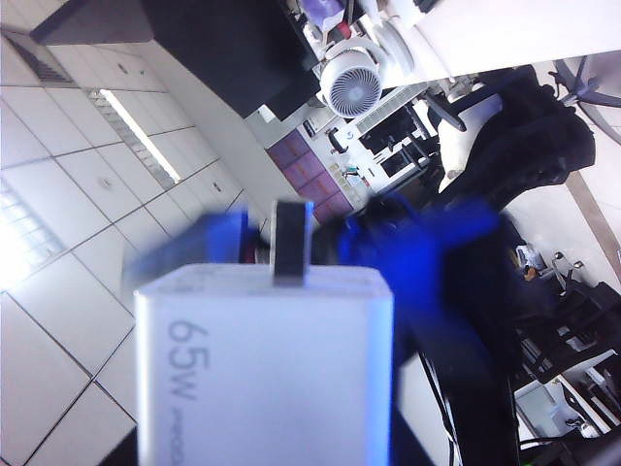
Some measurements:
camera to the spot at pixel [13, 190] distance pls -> 2.42 metres
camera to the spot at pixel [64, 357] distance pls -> 2.12 metres
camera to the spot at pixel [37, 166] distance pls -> 2.69 metres
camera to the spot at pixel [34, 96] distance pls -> 3.04 metres
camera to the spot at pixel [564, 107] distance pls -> 1.65 metres
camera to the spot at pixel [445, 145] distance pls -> 1.82 metres
